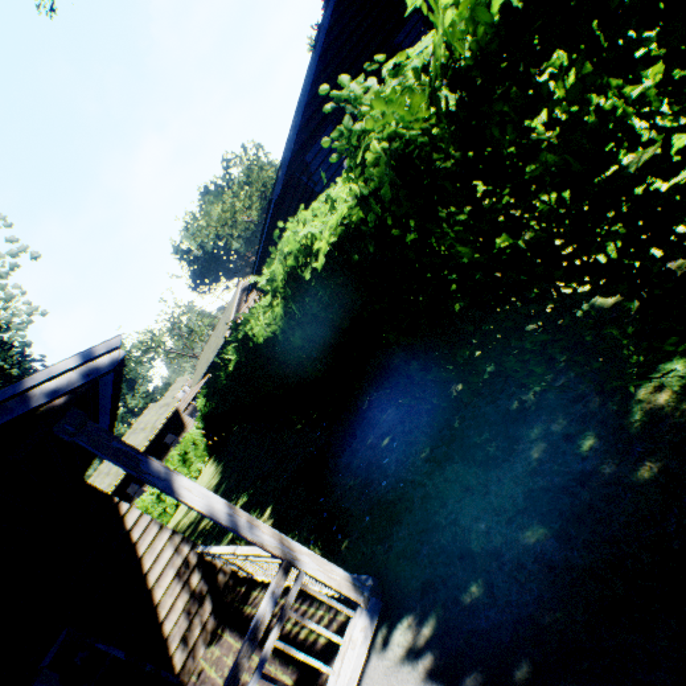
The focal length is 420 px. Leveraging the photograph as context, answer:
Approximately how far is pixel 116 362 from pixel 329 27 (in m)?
13.8

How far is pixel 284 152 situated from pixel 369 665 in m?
11.9

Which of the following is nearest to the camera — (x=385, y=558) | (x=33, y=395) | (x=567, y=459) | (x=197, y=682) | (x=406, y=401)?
(x=33, y=395)

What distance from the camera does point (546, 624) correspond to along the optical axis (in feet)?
9.13

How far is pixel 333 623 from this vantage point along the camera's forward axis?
4643 millimetres

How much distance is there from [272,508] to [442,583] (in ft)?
21.9

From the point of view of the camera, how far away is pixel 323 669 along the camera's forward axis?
3858mm

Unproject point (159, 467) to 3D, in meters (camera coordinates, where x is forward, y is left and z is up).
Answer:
(3.84, 1.69, -1.15)

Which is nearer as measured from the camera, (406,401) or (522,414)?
(522,414)

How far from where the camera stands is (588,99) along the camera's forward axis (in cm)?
297

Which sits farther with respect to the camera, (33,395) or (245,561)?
(245,561)

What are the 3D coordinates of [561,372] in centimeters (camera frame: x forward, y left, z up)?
(432, -224, -30)

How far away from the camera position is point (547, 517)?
3.32 metres

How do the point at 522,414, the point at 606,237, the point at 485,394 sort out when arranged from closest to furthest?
the point at 606,237 → the point at 522,414 → the point at 485,394

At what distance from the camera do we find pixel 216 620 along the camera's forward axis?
7.72 meters

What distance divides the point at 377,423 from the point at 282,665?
387 cm

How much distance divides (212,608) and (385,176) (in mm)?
8407

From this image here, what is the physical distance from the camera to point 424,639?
357cm

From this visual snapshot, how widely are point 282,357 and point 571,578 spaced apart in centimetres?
633

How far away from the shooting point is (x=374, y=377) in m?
5.94

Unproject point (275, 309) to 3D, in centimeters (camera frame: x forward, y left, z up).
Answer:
(562, 89, 43)

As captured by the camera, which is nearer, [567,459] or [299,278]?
[567,459]

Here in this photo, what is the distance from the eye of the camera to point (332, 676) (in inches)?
153
